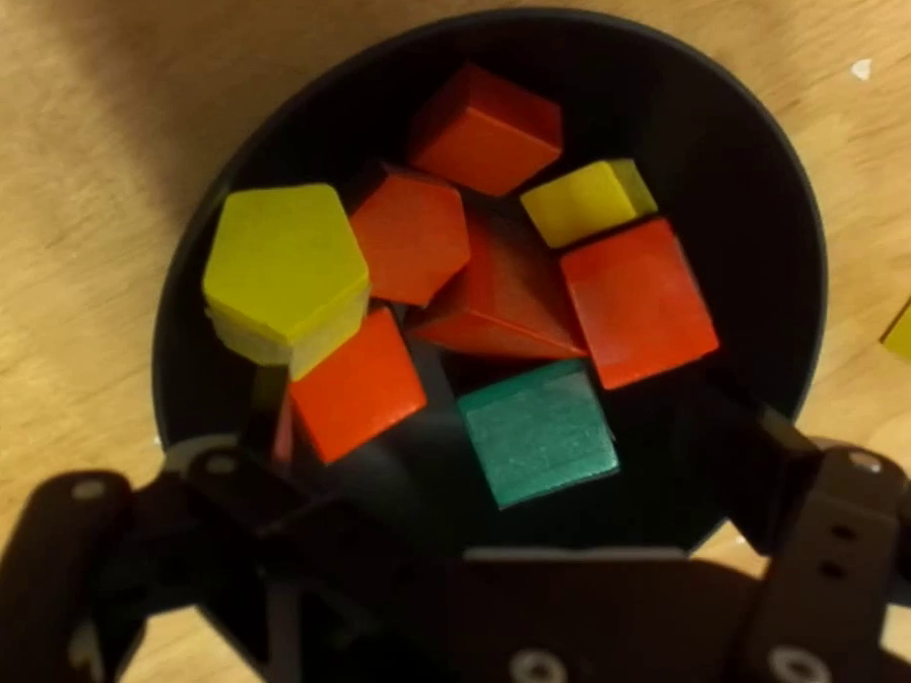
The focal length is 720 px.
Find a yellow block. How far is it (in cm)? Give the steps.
Location: (598, 197)
Endpoints: (576, 170), (599, 231)
Size in pixels = √((599 − 576)² + (231 − 170)²) = 65 px
True size ≈ 1.9 cm
Distance from the camera = focal length × true size / size in pixels = 720 × 1.9 / 65 = 21.0 cm
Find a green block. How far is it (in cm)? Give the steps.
Location: (537, 425)
Endpoints: (478, 455), (600, 411)
Size in pixels = √((600 − 478)² + (455 − 411)²) = 130 px
True size ≈ 3.9 cm
Distance from the camera = focal length × true size / size in pixels = 720 × 3.9 / 130 = 21.6 cm
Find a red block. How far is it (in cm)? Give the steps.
Location: (637, 300)
Endpoints: (612, 236), (663, 371)
Size in pixels = √((663 − 612)² + (371 − 236)²) = 144 px
True size ≈ 4.0 cm
Distance from the camera = focal length × true size / size in pixels = 720 × 4.0 / 144 = 20.0 cm
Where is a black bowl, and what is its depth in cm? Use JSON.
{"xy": [659, 108], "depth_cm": 18.3}
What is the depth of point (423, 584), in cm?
8.1
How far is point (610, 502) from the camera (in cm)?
22.4
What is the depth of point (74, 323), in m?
0.23
